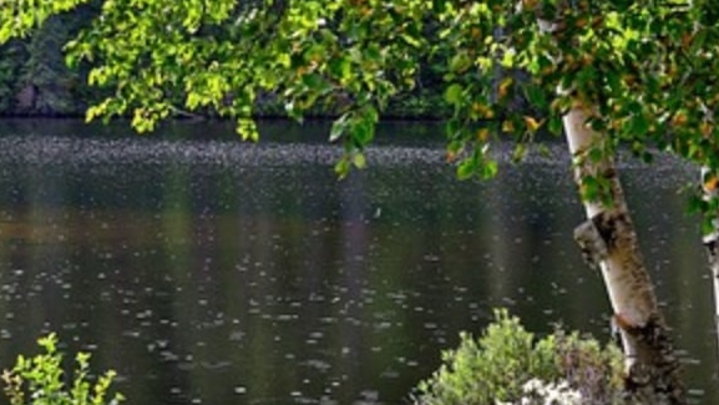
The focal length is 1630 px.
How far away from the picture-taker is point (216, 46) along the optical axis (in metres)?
9.31

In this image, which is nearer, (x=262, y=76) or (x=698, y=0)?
(x=698, y=0)

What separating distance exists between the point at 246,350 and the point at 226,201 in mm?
27124

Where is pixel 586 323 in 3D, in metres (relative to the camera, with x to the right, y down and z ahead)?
(4.58, 2.45, 32.73)

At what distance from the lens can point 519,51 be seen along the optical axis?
613 cm

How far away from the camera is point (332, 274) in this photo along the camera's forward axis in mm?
40378

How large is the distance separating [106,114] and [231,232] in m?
38.2

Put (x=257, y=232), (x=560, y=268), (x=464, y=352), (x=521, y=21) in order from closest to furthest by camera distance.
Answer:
(x=521, y=21) → (x=464, y=352) → (x=560, y=268) → (x=257, y=232)

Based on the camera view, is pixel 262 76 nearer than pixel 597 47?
No

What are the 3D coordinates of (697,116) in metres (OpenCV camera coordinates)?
(1.27, -0.32, 6.05)

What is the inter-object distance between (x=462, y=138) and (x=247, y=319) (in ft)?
93.4

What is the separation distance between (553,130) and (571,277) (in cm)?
3319

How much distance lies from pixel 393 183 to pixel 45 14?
2089 inches

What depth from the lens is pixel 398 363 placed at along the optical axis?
97.9ft

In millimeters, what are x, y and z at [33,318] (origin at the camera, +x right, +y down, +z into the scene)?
(-6546, 2334, 33748)

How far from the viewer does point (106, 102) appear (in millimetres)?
10453

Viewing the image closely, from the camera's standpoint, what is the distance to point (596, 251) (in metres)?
9.63

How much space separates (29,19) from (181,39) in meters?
1.23

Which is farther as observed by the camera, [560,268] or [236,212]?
[236,212]

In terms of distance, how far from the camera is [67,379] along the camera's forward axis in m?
28.4

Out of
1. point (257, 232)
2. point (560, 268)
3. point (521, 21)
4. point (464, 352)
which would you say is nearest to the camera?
point (521, 21)

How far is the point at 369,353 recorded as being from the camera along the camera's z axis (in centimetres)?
3071

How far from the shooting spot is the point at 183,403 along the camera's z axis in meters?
26.5
